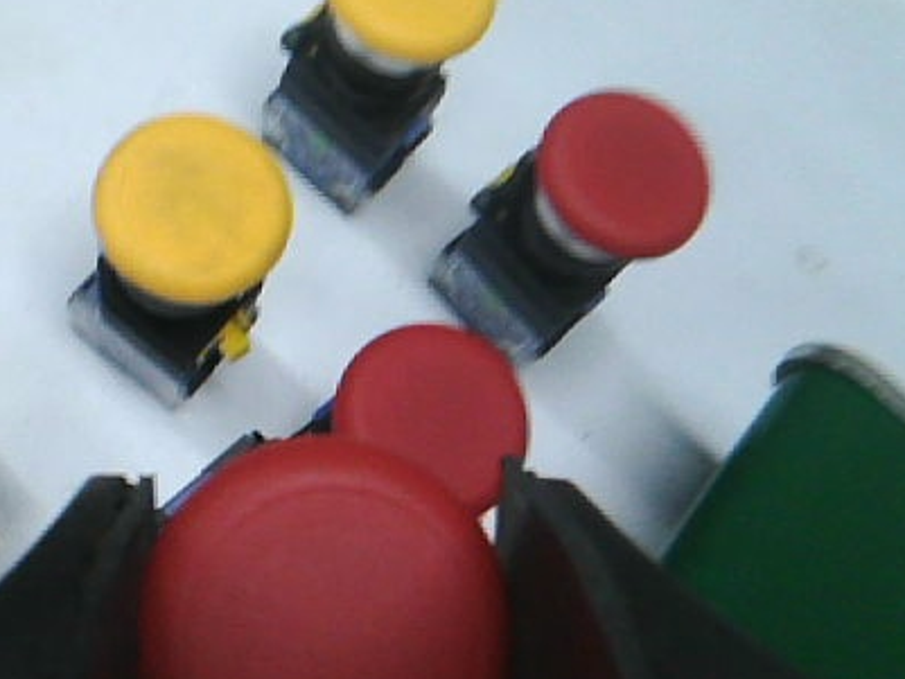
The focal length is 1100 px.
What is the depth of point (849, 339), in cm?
32.3
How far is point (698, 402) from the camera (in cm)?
30.6
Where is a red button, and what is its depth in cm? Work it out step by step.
Pixel: (326, 616)
Edge pixels: (143, 641), (506, 641)
Span in pixels = 506 - 143 = 363 px
Physical span ≈ 3.7 cm
Depth = focal length * physical span / span in pixels = 1100 * 3.7 / 363 = 11.2 cm
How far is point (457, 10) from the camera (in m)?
0.238
